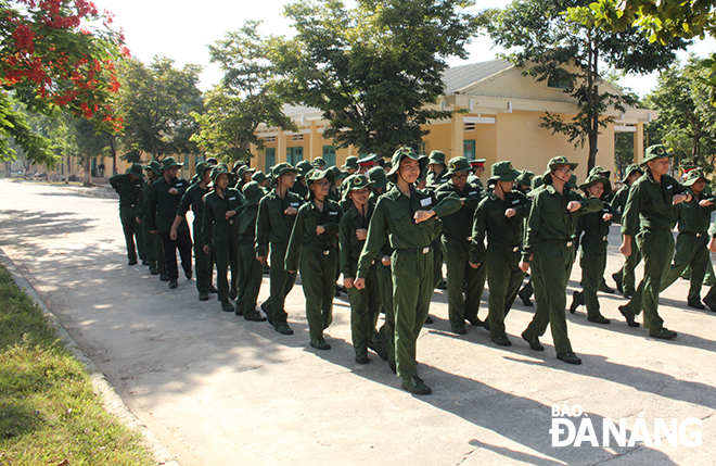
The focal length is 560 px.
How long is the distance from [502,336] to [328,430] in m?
2.95

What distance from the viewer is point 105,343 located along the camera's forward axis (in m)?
6.45

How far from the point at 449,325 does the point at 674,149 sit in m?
31.0

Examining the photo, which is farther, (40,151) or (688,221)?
(40,151)

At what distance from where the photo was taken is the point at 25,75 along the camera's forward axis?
1099 cm

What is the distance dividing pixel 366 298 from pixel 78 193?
37.6 m

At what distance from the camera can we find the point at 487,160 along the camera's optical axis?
24.5 m

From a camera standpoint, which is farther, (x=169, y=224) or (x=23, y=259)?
(x=23, y=259)

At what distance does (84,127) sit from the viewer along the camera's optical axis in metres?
42.3

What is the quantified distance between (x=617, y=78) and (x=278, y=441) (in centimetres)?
5361

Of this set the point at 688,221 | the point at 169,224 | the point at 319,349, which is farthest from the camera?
the point at 169,224

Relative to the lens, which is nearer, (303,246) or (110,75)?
(303,246)

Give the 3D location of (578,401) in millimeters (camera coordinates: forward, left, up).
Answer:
(4781, -1880, -1432)

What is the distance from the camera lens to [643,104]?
39.2 m

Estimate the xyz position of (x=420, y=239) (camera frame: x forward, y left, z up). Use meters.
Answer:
(4.98, -0.55, -0.06)

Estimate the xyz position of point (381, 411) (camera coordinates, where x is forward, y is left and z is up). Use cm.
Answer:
(463, -19, -147)

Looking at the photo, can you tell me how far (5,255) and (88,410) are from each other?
917 centimetres

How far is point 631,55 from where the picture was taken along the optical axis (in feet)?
69.7

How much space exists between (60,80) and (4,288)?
5.92 m

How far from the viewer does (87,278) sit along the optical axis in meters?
10.0

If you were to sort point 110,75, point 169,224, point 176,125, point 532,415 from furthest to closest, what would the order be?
point 176,125, point 110,75, point 169,224, point 532,415

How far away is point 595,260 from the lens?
756 cm

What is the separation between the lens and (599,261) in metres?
7.59
